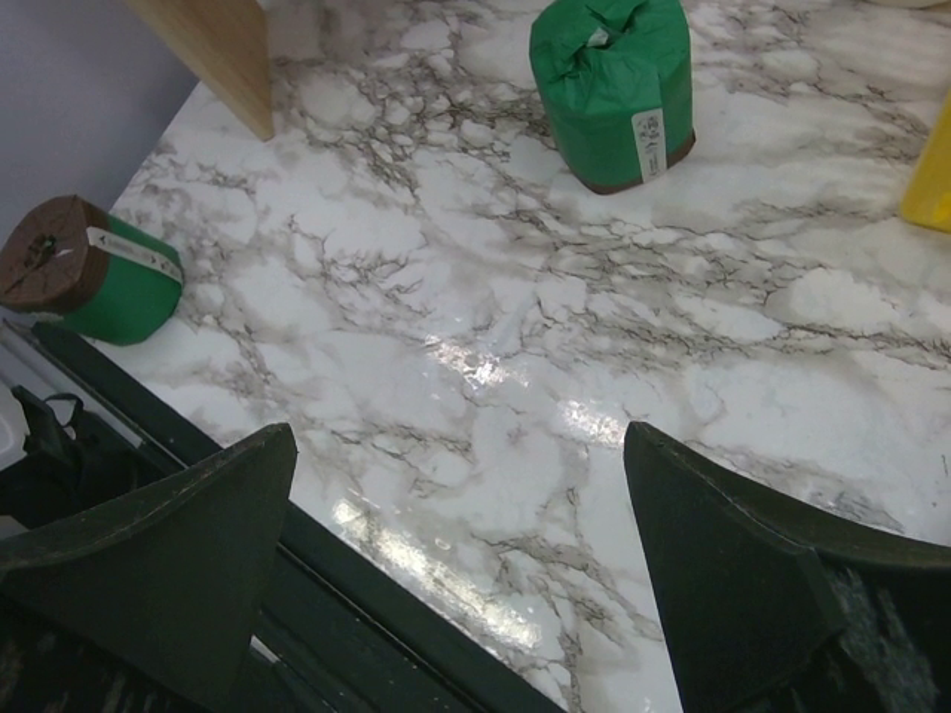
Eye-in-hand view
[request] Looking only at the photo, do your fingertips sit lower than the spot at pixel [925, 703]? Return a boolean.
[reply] False.
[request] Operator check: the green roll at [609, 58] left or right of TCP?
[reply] Aligning the TCP with the green roll at [609, 58] requires a shift to the right.
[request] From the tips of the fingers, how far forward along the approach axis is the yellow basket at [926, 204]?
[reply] For the fingertips to be even with the yellow basket at [926, 204], the arm must advance 0.234 meters.
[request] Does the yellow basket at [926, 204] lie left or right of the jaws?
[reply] Measured against the claw, the yellow basket at [926, 204] lies right.
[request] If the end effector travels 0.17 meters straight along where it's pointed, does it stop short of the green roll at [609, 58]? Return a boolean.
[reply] True
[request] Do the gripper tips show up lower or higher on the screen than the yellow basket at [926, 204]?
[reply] In the frame, the gripper tips appear lower than the yellow basket at [926, 204].
